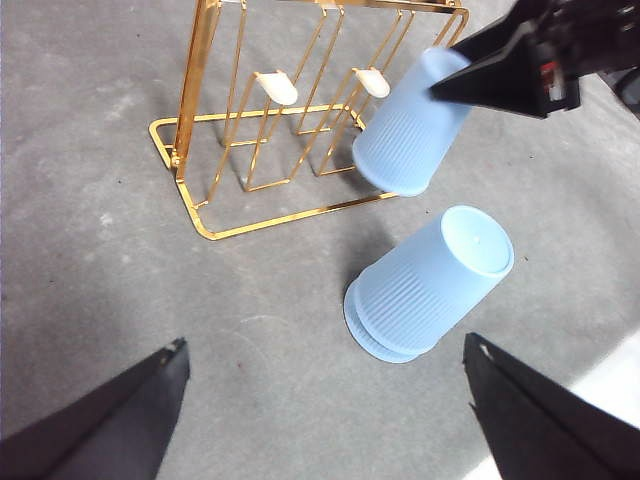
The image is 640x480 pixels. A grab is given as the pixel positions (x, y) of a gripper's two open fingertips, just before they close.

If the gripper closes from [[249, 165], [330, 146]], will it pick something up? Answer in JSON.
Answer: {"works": false, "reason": "misses"}

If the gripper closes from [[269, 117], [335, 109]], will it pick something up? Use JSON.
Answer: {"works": false, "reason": "finger_hits_object"}

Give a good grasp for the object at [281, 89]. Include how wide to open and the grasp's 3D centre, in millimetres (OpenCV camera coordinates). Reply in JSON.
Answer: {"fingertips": [[243, 85], [289, 140]], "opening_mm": 52, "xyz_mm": [-42, -87, 307]}

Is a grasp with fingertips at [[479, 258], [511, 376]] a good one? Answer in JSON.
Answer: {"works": false, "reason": "finger_hits_object"}

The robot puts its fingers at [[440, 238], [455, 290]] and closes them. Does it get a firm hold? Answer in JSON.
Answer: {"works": false, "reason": "too_narrow"}

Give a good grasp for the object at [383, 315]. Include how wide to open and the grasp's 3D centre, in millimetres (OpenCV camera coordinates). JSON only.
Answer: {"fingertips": [[405, 221], [486, 316]], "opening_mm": 85, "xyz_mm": [82, 19, 319]}

